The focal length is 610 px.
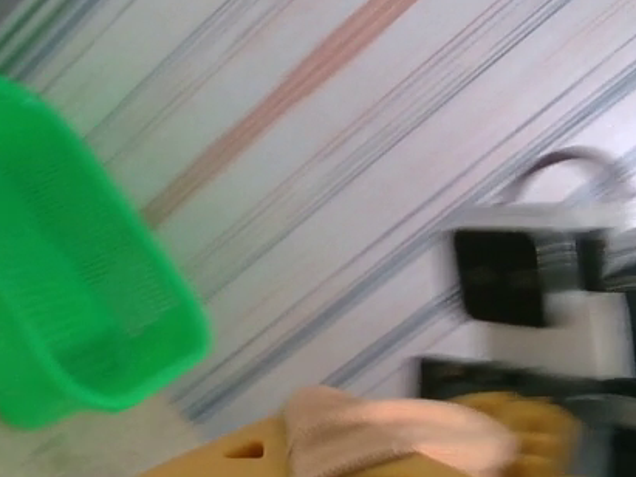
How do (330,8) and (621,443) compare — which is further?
(330,8)

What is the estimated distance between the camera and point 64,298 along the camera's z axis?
63.8cm

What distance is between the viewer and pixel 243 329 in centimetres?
73.7

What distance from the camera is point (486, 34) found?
2.119 feet

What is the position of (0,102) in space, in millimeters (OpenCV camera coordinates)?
(-347, -148, 635)

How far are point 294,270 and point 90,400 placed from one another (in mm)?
323

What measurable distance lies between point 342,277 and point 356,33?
0.907 feet

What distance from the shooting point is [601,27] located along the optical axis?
2.093 ft

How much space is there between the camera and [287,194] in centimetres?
69.7

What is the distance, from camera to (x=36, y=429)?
1.643 ft

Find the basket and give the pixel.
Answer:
(0, 257)

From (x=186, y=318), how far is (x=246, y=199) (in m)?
0.15

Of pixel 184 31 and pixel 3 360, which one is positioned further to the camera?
pixel 184 31

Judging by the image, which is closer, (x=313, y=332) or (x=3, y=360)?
(x=3, y=360)

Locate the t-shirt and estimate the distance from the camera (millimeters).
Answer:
[378, 426], 84 millimeters

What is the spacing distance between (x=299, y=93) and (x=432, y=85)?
146 mm

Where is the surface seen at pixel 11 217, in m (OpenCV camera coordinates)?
(-0.340, -0.023, 0.649)

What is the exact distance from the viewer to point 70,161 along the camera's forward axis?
67.4cm

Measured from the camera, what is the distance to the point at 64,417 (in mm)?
534
